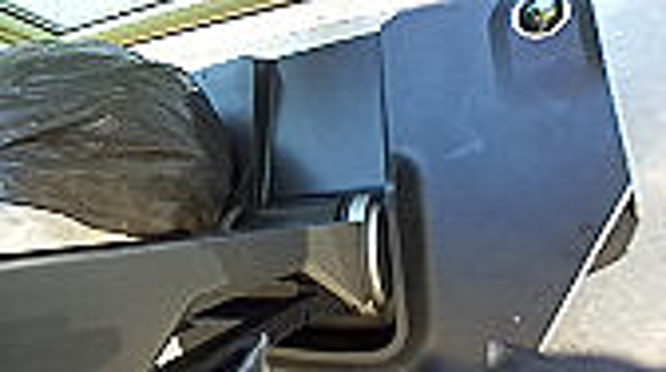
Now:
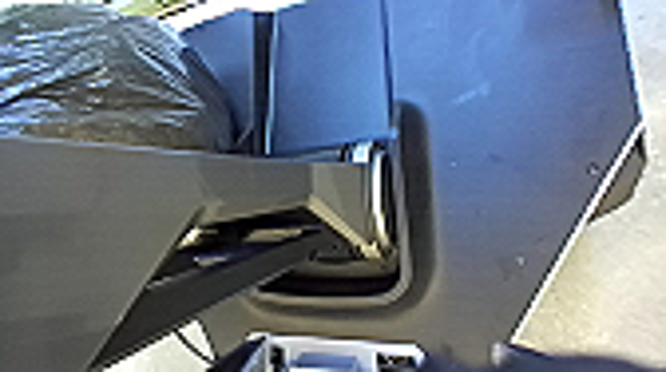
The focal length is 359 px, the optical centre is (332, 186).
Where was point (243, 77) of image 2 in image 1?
[244, 121]
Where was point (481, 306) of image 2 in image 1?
out of view
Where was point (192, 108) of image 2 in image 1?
[191, 157]
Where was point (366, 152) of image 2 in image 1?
[362, 208]
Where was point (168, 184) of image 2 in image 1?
[158, 277]
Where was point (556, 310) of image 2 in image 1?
hidden
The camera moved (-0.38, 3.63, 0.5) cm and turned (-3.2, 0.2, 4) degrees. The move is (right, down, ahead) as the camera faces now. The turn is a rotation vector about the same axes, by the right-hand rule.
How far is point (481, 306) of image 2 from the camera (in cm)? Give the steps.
Match in image 1: out of view, so can't triangulate
Depth by eye ≈ 36.1 cm
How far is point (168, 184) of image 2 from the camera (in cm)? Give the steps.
Match in image 1: (158, 277)
Lens distortion: small
With the camera's turn undone = (158, 277) rotated by (3.2, -0.2, -4) degrees = (165, 268)
Parallax in y = 268 − 184 = 84 px
Pixels from centre = 268 − 186 = 82 px
Depth = (focal length × move down − pixels from centre × move ahead) ÷ parallax = (359 × 3.63 − 82 × 0.5) ÷ 84 = (1303.17 − 41) ÷ 84 = 1262.17 ÷ 84 = 15.0 cm
